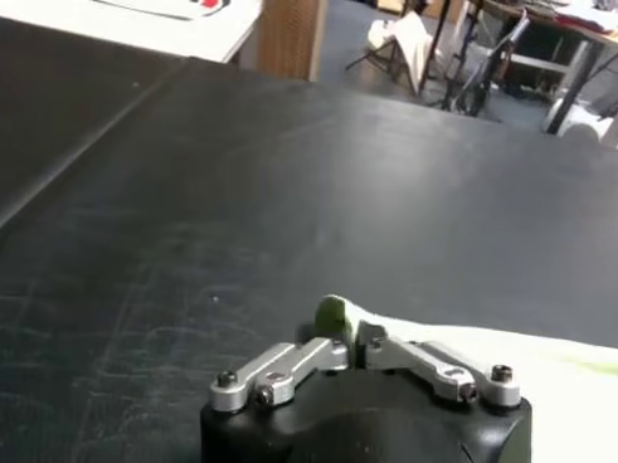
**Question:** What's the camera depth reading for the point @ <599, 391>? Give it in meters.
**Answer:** 0.204

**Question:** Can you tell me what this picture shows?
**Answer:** A robot gripper with silver metal fingers is closed at the edge of a pale, cloth-like item on a black tabletop, with a cluttered room in the background.

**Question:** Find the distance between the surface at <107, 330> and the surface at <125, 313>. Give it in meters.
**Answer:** 0.012

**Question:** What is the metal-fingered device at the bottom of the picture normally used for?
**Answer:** Gripping and picking up objects

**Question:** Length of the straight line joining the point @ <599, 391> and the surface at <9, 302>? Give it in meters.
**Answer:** 0.301

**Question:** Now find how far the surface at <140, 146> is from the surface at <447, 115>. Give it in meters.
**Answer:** 0.368

